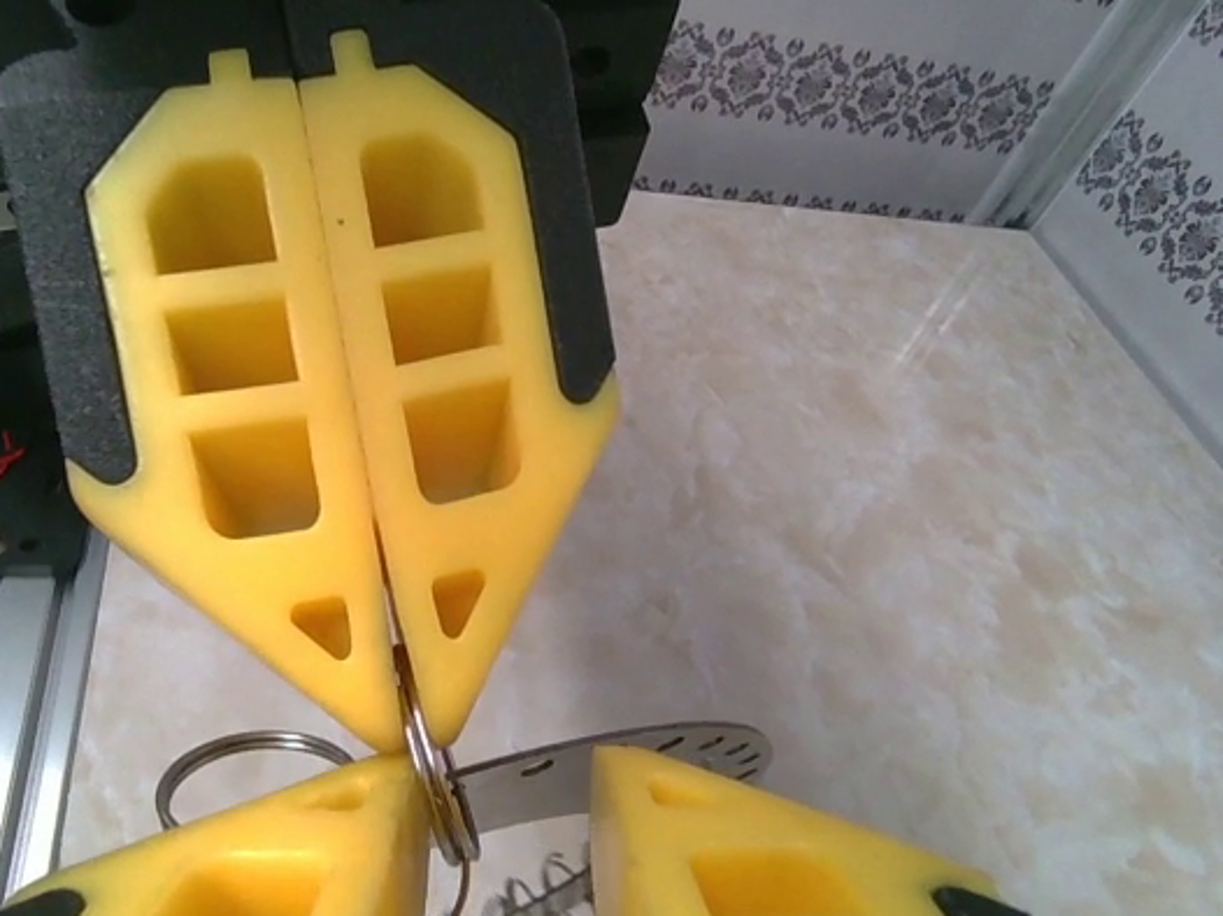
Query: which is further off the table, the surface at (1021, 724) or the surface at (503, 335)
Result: The surface at (503, 335)
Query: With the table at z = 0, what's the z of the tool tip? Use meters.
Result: 0.274 meters
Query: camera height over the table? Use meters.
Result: 0.365 meters
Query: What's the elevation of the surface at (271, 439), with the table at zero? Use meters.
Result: 0.298 meters
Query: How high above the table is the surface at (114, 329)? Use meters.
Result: 0.306 meters
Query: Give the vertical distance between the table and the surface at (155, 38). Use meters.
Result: 0.321 meters
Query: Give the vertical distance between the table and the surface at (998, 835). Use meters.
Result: 0.000 meters
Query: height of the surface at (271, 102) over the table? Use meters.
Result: 0.320 meters
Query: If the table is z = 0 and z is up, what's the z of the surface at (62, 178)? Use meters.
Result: 0.313 meters
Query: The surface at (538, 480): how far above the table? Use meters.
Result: 0.300 meters
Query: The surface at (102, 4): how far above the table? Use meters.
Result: 0.320 meters
